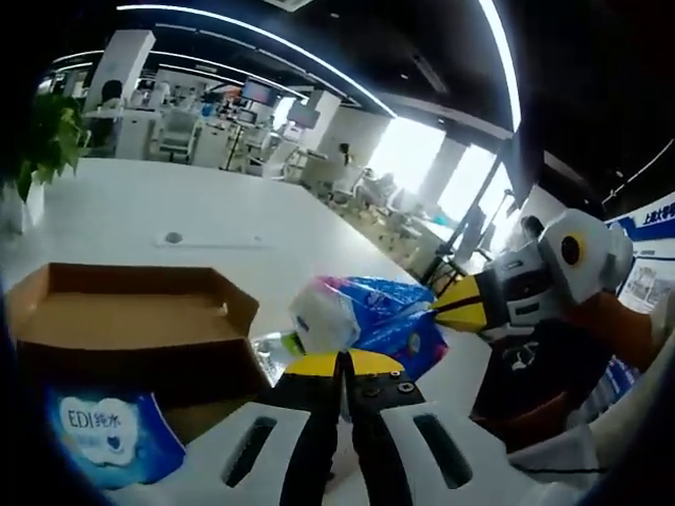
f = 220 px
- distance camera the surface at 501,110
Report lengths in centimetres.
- Roughly 234.6 cm from the viewpoint.
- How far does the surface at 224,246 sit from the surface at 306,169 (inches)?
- About 162.5 in apart.
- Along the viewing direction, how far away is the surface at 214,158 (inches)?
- That's 93.2 in.
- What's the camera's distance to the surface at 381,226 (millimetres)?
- The surface at 381,226 sits about 4232 mm away.
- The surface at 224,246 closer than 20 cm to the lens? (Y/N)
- N
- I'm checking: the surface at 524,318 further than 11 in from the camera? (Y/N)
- N
